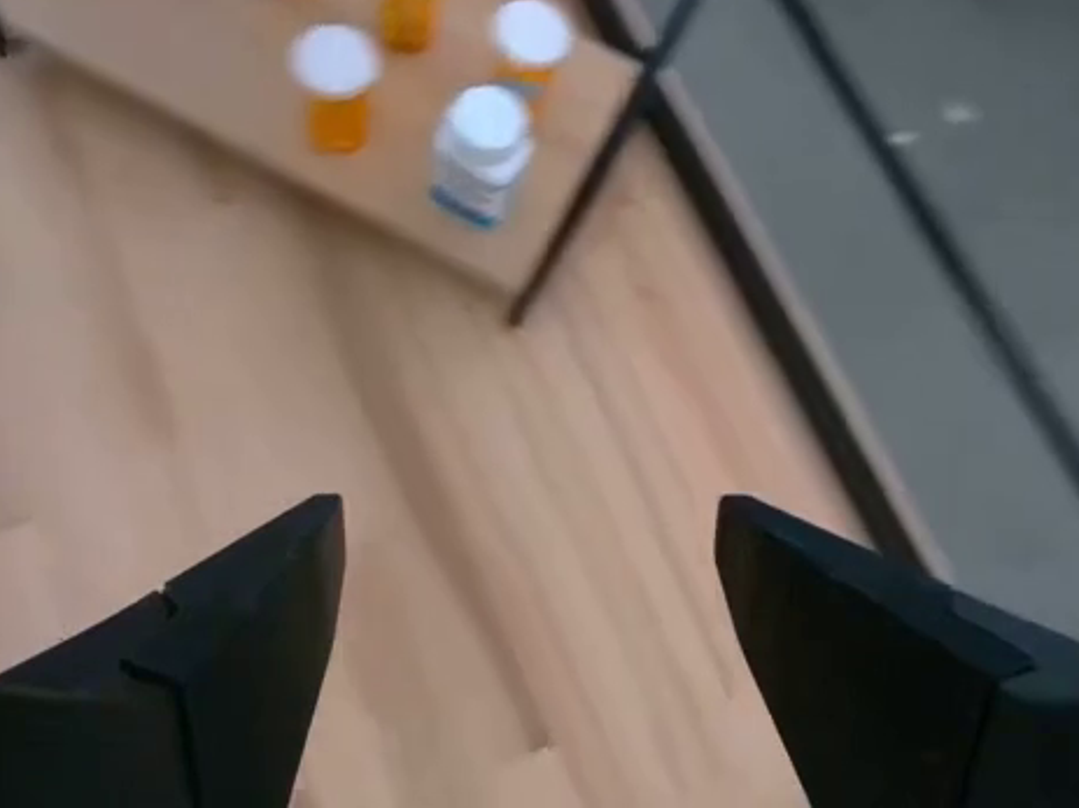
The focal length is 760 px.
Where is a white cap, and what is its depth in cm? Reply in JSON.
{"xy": [336, 59], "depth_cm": 41.8}
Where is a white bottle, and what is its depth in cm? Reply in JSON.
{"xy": [485, 147], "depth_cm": 39.7}
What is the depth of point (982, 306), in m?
1.581
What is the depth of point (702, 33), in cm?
168.6
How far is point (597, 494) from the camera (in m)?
0.485
